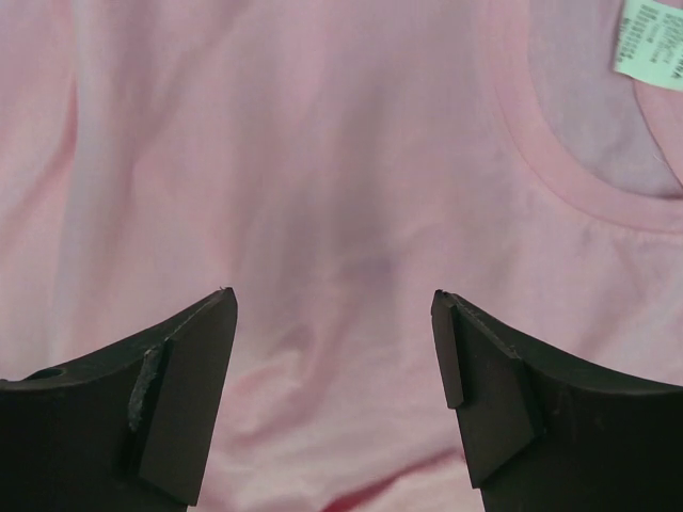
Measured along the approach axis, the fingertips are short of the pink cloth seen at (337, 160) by 8.5 cm.
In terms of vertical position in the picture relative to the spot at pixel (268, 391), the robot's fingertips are further up.
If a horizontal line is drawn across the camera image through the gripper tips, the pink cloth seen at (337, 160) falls above it.
